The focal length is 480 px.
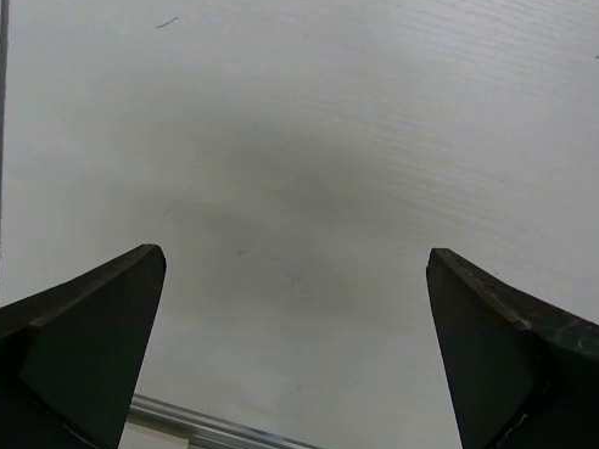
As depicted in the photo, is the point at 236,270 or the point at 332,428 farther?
the point at 332,428

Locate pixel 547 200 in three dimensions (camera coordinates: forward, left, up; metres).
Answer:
(0.258, -0.136, 0.013)

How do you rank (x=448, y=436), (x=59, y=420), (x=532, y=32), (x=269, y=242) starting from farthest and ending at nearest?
(x=448, y=436), (x=269, y=242), (x=532, y=32), (x=59, y=420)

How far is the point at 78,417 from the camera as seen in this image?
0.331 ft

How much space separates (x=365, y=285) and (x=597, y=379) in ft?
0.759

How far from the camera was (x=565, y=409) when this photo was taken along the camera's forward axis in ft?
0.226

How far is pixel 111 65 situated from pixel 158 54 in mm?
29

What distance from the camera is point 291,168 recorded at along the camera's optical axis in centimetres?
27.0

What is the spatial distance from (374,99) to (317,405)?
209 millimetres

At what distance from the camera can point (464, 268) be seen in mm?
121

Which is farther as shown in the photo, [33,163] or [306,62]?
[33,163]

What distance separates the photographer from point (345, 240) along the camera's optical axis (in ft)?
0.926

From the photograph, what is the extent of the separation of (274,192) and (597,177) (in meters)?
0.176

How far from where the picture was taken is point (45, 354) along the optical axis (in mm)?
88

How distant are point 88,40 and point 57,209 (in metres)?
0.107

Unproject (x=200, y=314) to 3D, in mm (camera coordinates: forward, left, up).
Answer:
(315, 64, -58)

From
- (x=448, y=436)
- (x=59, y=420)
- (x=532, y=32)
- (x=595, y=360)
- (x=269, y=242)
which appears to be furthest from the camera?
(x=448, y=436)

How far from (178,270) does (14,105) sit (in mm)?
137

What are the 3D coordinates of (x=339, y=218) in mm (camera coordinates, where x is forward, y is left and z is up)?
(277, -23, 4)

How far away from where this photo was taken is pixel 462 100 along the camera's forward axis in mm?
244

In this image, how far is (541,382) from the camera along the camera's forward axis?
0.076 m

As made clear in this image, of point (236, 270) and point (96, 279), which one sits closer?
point (96, 279)

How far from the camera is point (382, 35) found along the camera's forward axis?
237mm
